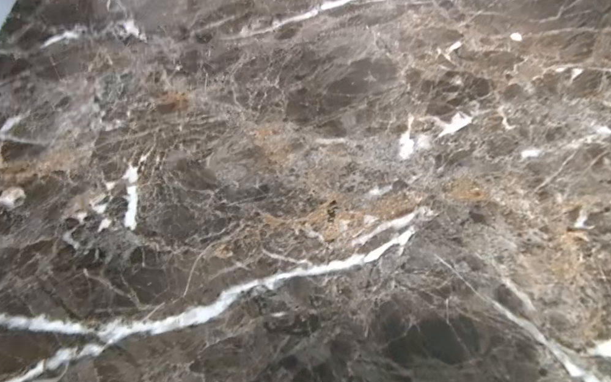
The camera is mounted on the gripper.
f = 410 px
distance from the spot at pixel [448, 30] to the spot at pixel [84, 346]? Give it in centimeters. Around 24 cm
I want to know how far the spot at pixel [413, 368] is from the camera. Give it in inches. Around 6 in
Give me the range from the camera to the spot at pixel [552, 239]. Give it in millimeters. Around 163 mm
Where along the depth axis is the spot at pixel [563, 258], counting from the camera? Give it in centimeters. Around 16 cm
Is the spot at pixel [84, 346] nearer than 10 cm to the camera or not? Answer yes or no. No
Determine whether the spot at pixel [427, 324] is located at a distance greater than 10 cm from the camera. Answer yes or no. Yes
